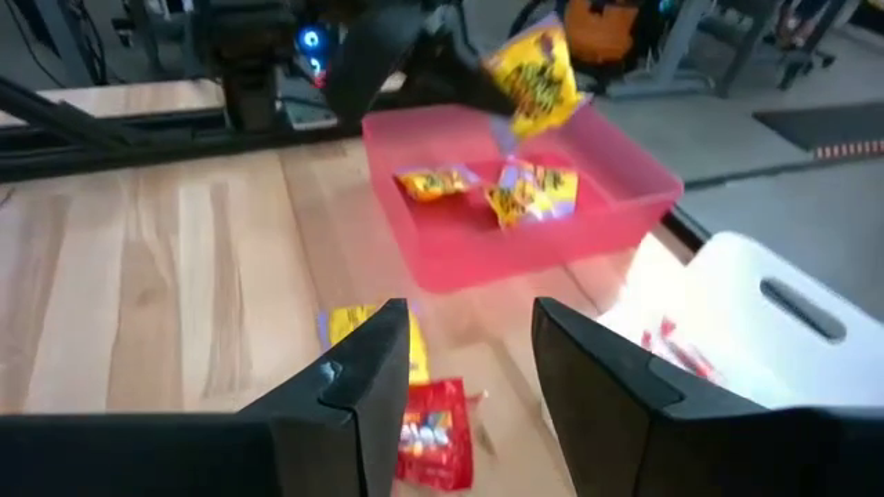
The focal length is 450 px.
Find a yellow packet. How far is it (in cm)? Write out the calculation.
Location: (529, 66)
Edge pixels: (503, 90), (570, 64)
Apparent span = √((570 − 503)² + (90 − 64)²) = 72 px
True span ≈ 4.5 cm
Distance = focal length × true span ÷ apparent span = 450 × 4.5 ÷ 72 = 28.1 cm
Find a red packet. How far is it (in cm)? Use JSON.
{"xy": [434, 464], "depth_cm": 25.5}
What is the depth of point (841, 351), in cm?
29.5
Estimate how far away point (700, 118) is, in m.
2.592
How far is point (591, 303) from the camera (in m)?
0.379
